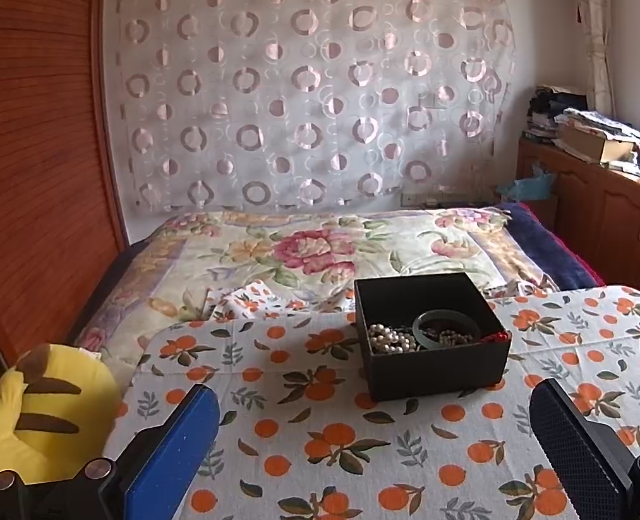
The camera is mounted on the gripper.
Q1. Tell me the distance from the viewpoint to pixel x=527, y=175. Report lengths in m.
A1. Maybe 2.08 m.

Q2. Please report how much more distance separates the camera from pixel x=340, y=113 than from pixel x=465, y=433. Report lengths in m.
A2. Just about 1.77 m.

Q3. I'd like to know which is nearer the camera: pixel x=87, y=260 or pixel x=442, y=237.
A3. Pixel x=87, y=260, I think.

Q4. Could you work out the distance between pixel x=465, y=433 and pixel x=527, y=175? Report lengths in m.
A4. ~2.22 m

